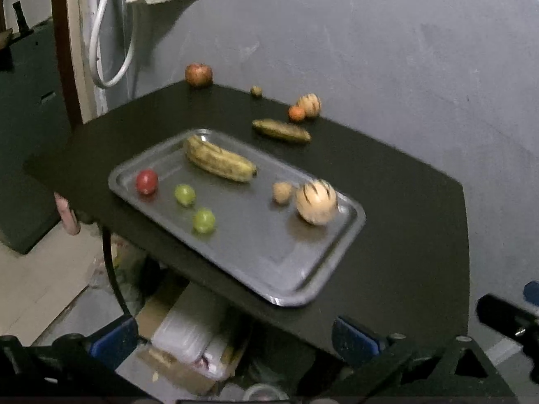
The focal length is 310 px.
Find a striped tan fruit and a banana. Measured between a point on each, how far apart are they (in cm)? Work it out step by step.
Striped tan fruit: at (316, 202), depth: about 34.0 cm
Banana: at (220, 159), depth: about 40.3 cm
Difference across the image: about 13.2 cm
Depth difference = 40.3 - 34.0 = 6.3 cm
Straight-line distance = sqrt(difference across the image^2 + depth difference^2) = sqrt(13.2^2 + 6.3^2) = 14.6 cm
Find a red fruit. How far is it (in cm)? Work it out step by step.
Pixel: (146, 181)
Edges: (146, 169), (146, 197)
Apparent span = 197 - 169 = 28 px
Real span: about 3.6 cm
Distance = focal length * real span / apparent span = 310 * 3.6 / 28 = 39.9 cm
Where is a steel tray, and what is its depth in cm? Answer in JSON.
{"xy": [327, 276], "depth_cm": 31.3}
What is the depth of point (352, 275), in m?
0.33
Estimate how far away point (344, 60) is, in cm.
49.3
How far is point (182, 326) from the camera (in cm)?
75.9
